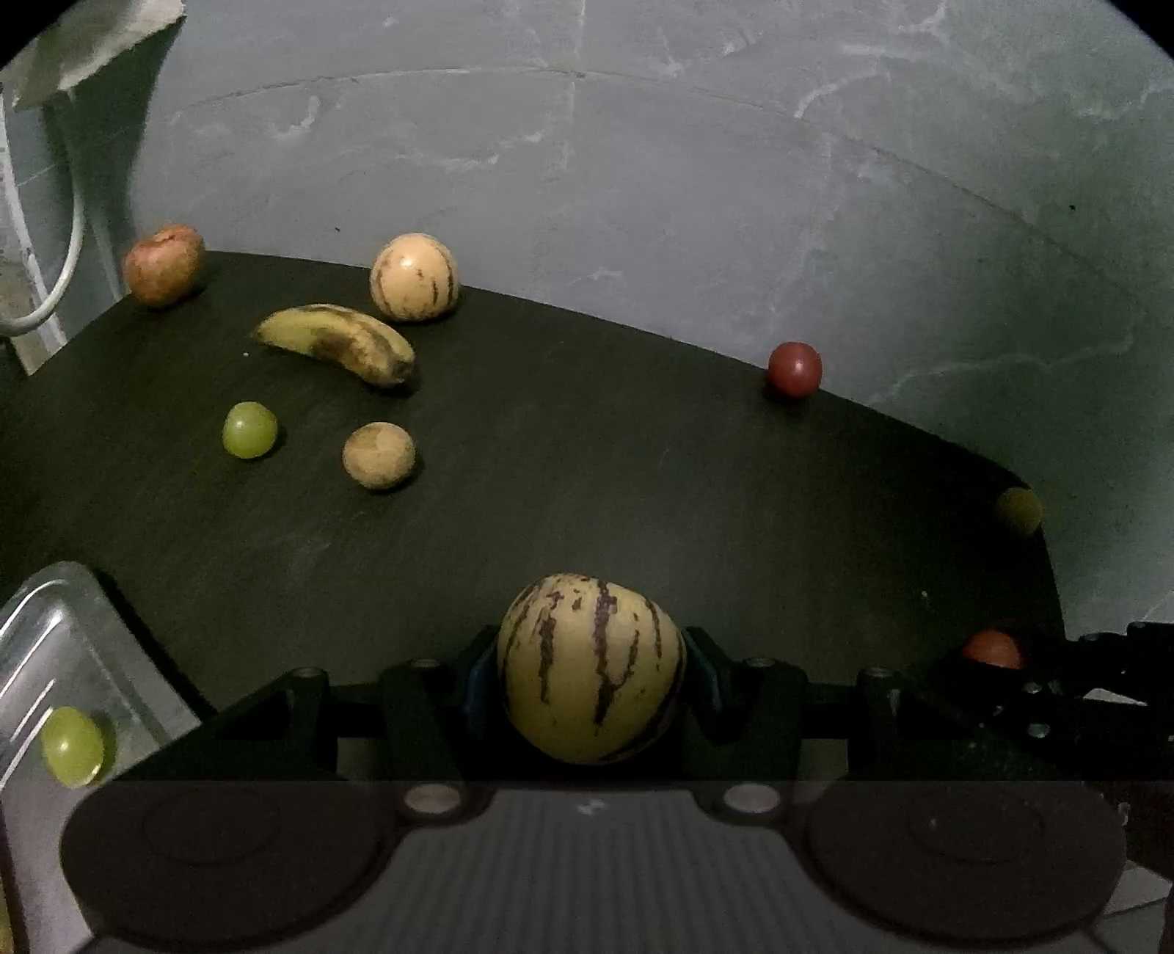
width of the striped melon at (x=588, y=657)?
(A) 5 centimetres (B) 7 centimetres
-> (A)
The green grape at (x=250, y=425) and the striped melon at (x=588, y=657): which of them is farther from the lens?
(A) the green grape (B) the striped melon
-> (A)
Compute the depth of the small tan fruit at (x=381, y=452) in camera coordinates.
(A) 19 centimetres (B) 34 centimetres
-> (A)
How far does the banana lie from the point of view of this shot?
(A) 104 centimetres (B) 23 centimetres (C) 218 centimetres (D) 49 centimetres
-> (B)
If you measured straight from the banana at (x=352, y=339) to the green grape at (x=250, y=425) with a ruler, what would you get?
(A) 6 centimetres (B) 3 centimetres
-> (A)
